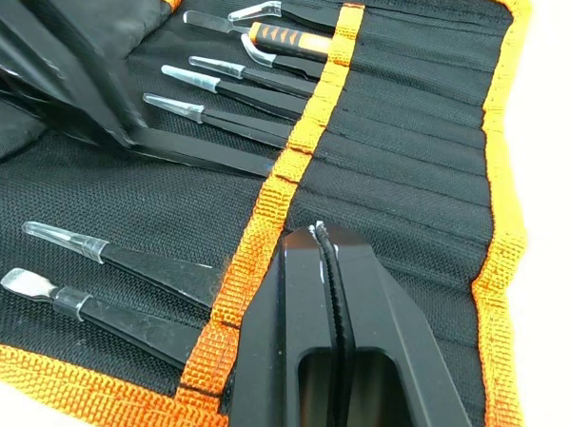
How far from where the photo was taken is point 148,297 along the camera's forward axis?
0.097m

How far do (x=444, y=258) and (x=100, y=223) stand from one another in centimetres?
10.0

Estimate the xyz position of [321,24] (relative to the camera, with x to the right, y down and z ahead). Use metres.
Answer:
(0.017, -0.088, 0.172)

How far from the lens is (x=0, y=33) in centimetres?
9.5

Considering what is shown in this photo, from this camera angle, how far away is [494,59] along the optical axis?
0.549 ft

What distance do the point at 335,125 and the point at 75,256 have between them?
0.318 ft

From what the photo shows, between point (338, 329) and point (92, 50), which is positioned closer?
point (338, 329)

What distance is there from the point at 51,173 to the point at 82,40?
0.043 meters

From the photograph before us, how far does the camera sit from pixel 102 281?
0.098 meters

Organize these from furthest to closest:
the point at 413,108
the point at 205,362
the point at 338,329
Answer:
the point at 413,108 → the point at 205,362 → the point at 338,329

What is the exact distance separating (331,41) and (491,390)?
14.6 centimetres

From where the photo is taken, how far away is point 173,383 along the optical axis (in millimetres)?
85

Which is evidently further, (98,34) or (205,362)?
(98,34)

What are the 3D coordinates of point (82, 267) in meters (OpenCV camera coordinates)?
(-0.056, 0.015, 0.101)

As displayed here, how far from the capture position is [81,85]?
10.8cm

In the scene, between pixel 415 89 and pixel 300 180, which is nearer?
pixel 300 180

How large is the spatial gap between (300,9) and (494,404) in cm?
17.4

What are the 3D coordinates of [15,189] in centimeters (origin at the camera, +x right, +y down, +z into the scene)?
(-8.4, -0.7, 11.3)

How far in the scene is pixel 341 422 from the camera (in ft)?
0.199

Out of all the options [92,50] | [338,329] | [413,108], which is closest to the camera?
[338,329]

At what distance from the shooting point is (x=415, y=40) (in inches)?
6.67

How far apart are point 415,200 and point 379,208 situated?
1.3 cm

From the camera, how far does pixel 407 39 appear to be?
0.169 meters
